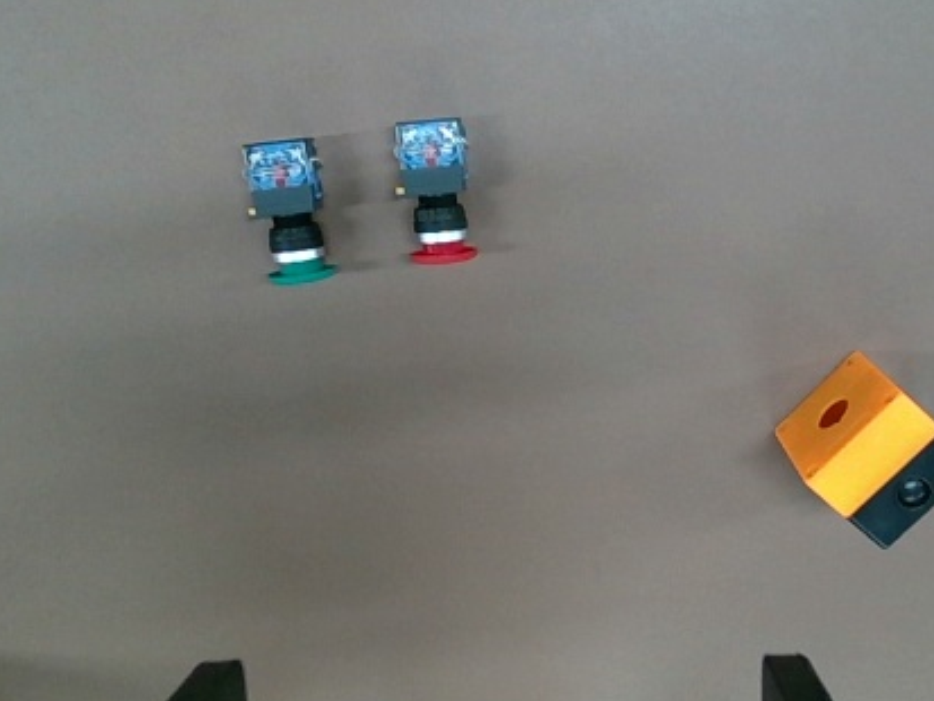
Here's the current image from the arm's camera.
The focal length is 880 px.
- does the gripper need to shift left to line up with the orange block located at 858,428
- Nope.
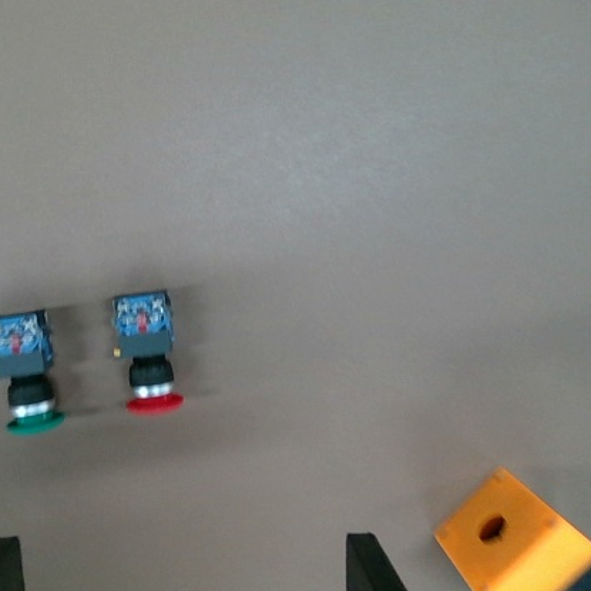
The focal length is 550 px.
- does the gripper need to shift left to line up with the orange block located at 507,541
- Nope.
